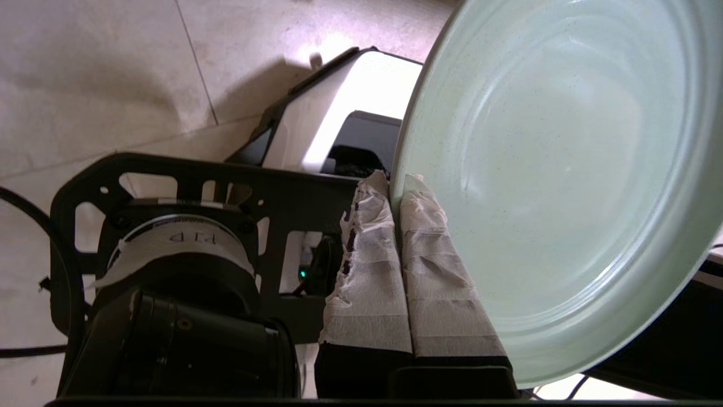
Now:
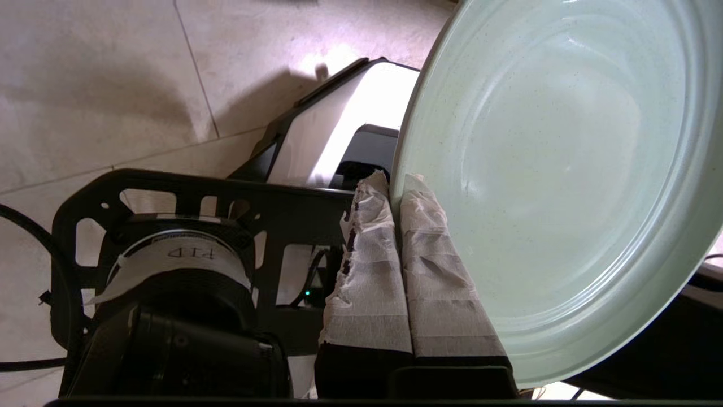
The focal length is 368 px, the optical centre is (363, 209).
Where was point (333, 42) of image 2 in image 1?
[327, 32]
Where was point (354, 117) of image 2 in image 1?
[345, 104]
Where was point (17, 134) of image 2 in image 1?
[26, 120]
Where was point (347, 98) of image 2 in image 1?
[338, 86]
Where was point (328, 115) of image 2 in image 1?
[320, 101]
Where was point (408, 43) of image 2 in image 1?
[399, 33]
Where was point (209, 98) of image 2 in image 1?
[207, 86]
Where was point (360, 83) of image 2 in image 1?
[350, 71]
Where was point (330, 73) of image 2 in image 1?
[323, 62]
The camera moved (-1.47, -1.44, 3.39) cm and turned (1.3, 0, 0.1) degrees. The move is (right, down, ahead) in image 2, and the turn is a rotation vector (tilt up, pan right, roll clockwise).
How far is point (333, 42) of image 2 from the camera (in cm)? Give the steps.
Match in image 1: (327, 32)
Lens distortion: small
With the camera's turn undone = (327, 32) rotated by (-1.3, 0, -0.1) degrees = (327, 42)
Disparity in x = 327 − 333 = -6 px, too small to triangulate
Depth ≈ 70.1 cm
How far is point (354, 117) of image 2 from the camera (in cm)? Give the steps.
Match in image 1: (345, 104)
Lens distortion: small
With the camera's turn undone = (345, 104) rotated by (-1.3, 0, -0.1) degrees = (345, 113)
Disparity in x = 345 − 354 = -9 px, too small to triangulate
Depth ≈ 50.6 cm
